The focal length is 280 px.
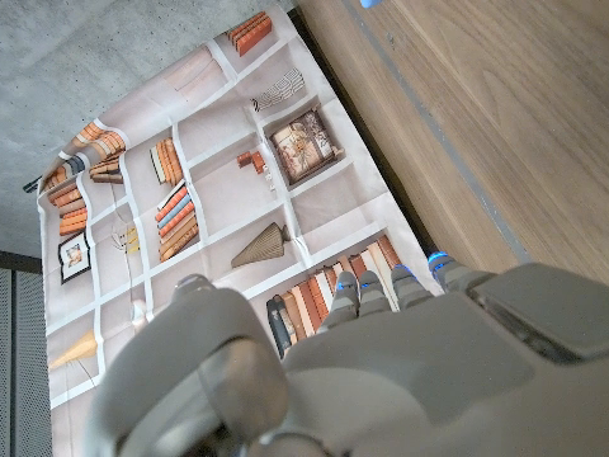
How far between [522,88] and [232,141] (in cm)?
58.2

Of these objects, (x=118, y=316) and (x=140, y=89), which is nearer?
(x=118, y=316)

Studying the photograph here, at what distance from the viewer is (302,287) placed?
0.52m

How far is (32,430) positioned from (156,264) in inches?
38.78

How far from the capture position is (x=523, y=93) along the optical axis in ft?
0.60

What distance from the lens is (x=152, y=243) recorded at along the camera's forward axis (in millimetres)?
651

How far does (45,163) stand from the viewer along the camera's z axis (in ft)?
3.22

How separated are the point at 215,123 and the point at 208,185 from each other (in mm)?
154

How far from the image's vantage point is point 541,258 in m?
0.23

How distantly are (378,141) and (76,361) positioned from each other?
0.78 m

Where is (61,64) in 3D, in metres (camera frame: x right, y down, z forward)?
(-0.668, -0.413, 0.781)

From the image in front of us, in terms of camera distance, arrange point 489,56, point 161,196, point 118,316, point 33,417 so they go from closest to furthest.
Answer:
1. point 489,56
2. point 118,316
3. point 161,196
4. point 33,417

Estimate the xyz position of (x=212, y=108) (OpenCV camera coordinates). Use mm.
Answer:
(-241, -286, 745)

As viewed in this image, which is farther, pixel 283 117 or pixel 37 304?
pixel 37 304

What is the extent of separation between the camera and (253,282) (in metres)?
0.55

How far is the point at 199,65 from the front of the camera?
722mm

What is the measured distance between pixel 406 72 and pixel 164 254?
573mm

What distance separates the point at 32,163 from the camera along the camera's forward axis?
0.96 meters

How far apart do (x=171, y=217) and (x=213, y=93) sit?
0.33 metres

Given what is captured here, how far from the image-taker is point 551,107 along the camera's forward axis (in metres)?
0.17

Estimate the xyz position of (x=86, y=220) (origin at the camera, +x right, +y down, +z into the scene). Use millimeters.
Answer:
(-565, -18, 721)

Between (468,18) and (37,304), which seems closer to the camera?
(468,18)

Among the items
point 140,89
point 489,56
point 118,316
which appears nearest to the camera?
point 489,56
